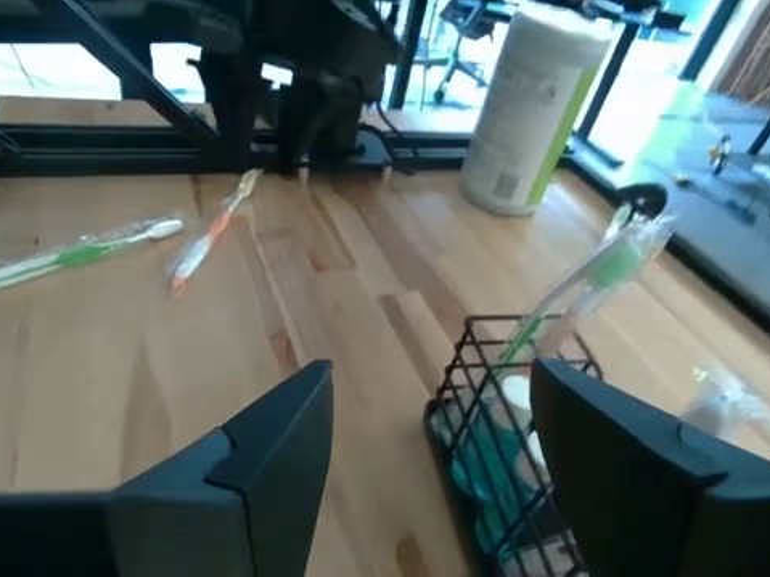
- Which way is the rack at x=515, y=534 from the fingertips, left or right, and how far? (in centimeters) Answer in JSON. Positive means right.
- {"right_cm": 5.2}
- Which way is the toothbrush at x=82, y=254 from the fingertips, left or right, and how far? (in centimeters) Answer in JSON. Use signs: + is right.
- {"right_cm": -26.5}
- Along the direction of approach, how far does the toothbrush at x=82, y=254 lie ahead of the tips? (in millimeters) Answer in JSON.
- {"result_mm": 309}
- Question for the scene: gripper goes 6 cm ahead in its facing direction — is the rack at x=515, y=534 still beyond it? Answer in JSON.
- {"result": true}
